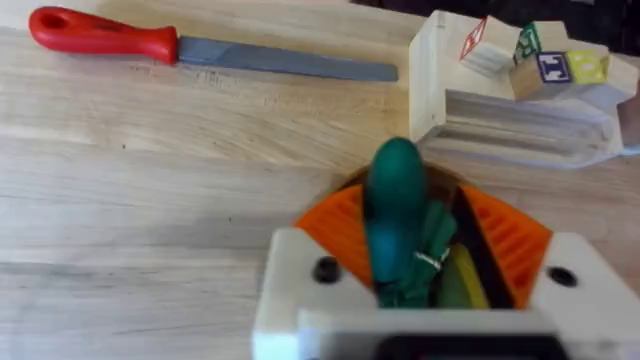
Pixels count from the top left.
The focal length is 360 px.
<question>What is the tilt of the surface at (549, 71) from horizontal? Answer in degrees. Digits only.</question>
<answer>2</answer>
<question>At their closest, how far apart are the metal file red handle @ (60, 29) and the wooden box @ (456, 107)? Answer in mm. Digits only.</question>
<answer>211</answer>
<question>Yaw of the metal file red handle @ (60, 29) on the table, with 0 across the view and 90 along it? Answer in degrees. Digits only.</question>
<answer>2</answer>
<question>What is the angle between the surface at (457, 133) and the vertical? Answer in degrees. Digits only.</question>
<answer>2</answer>
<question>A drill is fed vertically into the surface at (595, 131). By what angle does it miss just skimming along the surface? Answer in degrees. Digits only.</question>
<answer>82</answer>
